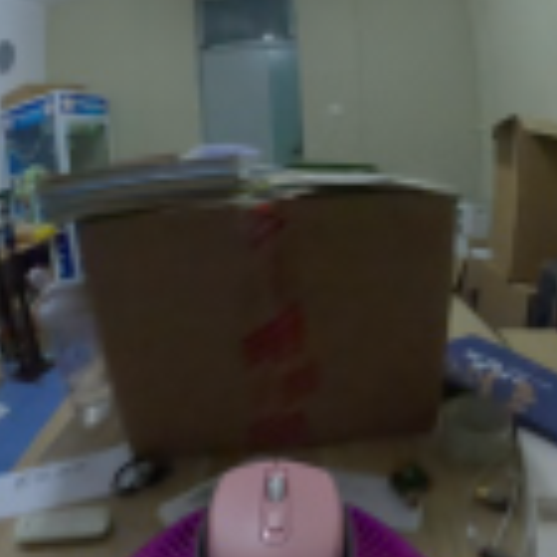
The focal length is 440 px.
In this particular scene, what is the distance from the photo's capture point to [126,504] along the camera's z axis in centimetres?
43.5

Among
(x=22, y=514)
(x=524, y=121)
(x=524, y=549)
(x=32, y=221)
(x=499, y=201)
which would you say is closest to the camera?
(x=524, y=549)

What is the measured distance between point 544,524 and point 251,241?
1.417 ft

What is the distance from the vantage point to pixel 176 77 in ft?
11.860

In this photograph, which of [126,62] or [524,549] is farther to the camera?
[126,62]

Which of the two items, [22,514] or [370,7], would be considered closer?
[22,514]

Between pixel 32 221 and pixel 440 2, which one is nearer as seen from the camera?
pixel 32 221

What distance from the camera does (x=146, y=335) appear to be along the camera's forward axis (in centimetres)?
46.5

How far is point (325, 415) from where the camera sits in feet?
1.688

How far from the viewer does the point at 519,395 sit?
55.4 centimetres

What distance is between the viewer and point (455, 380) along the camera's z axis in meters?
0.602

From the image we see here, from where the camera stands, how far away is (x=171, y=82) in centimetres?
363.0

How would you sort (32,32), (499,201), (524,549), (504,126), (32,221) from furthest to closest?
(32,32)
(32,221)
(499,201)
(504,126)
(524,549)

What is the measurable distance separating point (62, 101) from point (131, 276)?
129.55 inches

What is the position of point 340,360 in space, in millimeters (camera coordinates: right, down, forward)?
(72, 93, 494)

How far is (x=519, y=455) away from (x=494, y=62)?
11.617 feet

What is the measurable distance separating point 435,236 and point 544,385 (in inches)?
13.57

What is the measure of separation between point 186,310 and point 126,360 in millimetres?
94

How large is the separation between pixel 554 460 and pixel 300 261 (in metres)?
0.398

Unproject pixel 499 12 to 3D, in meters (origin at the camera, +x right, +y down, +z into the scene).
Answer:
(1.735, -2.216, 2.607)

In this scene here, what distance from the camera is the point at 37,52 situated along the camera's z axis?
3380mm

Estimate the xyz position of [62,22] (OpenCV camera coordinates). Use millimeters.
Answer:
(-2139, -2741, 3439)

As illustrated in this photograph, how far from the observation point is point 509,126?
1.900 metres
